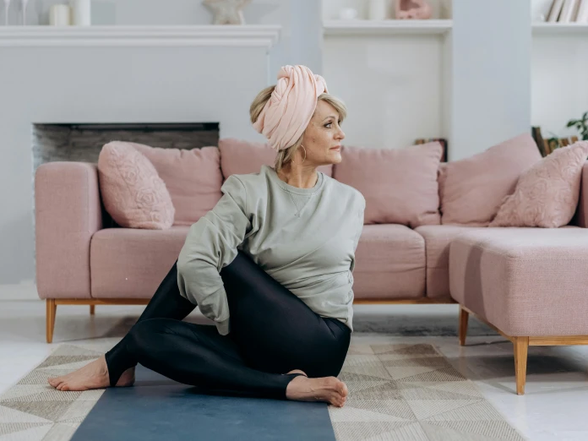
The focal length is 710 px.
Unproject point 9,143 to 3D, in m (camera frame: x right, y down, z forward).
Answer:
(-1.76, -0.48, 4.40)

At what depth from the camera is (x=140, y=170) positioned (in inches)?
125

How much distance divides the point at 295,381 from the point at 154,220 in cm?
134

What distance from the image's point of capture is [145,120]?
4452 mm

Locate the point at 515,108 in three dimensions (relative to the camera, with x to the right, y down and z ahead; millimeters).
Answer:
(1432, -723, 4624)

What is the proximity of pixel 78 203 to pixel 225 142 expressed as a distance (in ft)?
2.89

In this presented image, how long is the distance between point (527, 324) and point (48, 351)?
1.80m

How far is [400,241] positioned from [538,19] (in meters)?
2.65

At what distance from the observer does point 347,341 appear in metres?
2.16

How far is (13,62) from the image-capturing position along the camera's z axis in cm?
438

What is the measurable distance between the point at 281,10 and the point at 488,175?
1968mm

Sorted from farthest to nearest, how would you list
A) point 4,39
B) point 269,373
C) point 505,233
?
1. point 4,39
2. point 505,233
3. point 269,373

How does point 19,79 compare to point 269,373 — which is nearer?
point 269,373

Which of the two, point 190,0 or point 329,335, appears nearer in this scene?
point 329,335

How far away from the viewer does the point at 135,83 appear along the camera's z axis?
174 inches

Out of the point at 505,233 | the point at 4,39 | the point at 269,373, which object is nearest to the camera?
the point at 269,373

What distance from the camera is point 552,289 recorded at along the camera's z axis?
219 centimetres

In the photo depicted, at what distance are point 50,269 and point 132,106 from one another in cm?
175

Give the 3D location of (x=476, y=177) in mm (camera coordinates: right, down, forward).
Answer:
(884, -206, 3458)

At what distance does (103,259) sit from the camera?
297cm

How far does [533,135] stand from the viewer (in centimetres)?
482

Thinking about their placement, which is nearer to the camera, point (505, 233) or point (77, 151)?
point (505, 233)

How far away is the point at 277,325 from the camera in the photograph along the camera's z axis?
6.64ft
